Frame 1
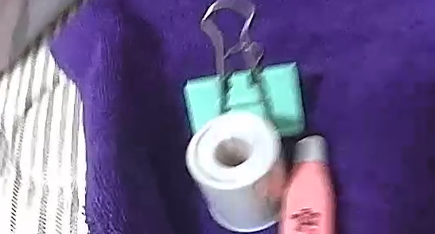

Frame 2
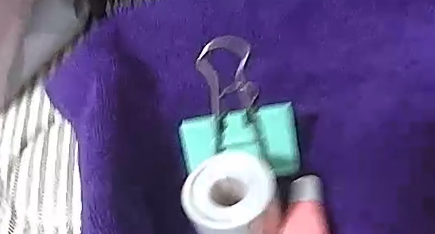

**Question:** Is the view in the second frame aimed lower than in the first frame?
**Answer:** no

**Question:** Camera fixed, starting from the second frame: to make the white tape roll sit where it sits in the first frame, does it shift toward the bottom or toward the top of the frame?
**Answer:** toward the top

